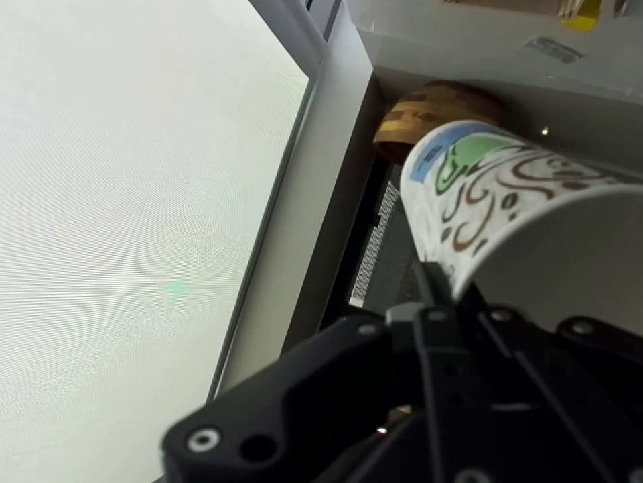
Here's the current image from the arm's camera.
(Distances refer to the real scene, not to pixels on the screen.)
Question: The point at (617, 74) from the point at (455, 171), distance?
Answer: about 63.5 cm

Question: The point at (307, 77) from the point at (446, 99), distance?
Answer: about 30.3 cm

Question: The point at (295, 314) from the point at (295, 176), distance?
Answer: about 29.1 cm

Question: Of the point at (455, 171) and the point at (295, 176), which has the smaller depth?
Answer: the point at (455, 171)

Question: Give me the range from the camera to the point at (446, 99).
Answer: about 91.1 cm

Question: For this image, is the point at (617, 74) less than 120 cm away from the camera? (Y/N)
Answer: Y

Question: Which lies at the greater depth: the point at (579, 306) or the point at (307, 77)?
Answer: the point at (307, 77)

